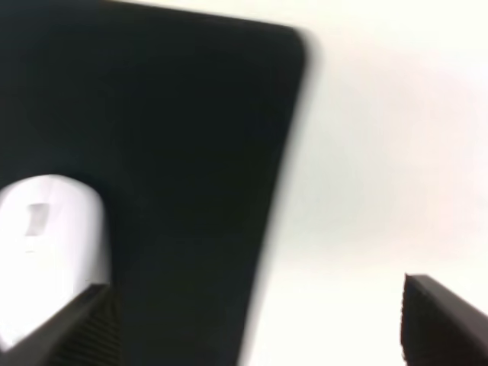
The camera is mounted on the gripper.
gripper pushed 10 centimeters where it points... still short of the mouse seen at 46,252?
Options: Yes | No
Yes
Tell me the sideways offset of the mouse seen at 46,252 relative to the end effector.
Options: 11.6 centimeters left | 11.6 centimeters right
11.6 centimeters left
